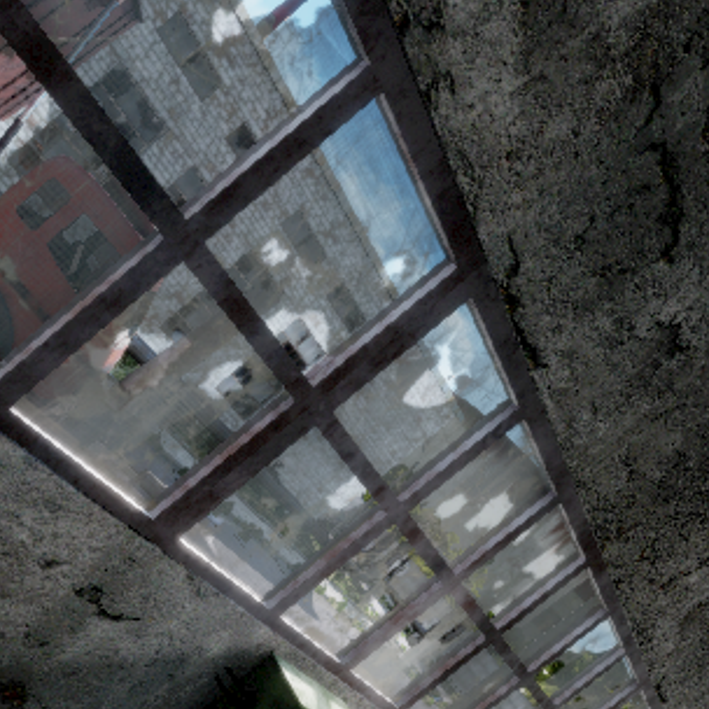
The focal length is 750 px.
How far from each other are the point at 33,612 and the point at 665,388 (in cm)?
486

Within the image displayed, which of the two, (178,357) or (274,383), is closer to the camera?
(178,357)

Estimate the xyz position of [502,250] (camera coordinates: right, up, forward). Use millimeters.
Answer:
(788, 551, 4410)

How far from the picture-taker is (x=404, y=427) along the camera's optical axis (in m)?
42.5

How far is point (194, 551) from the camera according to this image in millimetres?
4411

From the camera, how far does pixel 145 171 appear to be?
311 cm

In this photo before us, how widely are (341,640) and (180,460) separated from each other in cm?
888

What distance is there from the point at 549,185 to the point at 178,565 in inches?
119

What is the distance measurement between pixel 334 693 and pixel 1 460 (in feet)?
12.8

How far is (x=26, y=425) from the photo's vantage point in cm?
337

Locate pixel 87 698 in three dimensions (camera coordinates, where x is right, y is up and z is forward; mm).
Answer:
(-1755, -2262, 4498)

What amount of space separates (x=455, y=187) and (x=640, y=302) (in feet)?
6.42

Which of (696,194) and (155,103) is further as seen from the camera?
(155,103)

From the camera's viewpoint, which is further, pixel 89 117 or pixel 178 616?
pixel 178 616

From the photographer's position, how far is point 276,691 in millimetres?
5071

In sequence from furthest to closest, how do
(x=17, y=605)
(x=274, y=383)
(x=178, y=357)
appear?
(x=274, y=383)
(x=178, y=357)
(x=17, y=605)

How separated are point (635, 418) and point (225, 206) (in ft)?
13.3

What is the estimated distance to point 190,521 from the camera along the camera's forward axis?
167 inches

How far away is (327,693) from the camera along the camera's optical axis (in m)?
5.83

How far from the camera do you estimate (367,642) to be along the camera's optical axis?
6.03 metres

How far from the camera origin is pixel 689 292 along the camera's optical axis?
18.4 feet

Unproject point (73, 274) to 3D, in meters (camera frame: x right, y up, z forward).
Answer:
(-4.55, 1.25, 11.62)

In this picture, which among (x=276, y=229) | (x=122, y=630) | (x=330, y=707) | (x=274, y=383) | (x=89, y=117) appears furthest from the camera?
(x=274, y=383)
